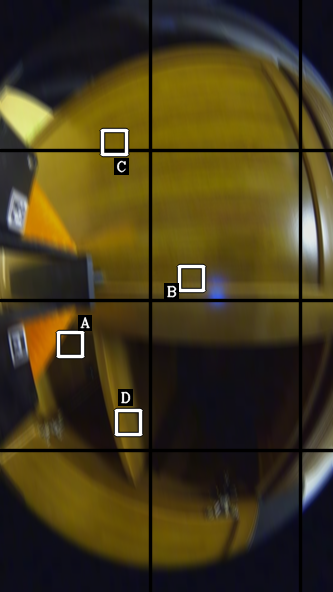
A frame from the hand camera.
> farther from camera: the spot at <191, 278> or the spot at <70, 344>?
The spot at <70, 344>.
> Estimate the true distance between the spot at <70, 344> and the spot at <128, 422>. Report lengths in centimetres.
29.8 cm.
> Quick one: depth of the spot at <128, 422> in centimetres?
16.6 cm.
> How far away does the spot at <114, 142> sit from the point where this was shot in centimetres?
12.8 cm.
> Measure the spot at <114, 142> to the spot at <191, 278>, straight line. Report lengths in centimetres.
14.5 cm.
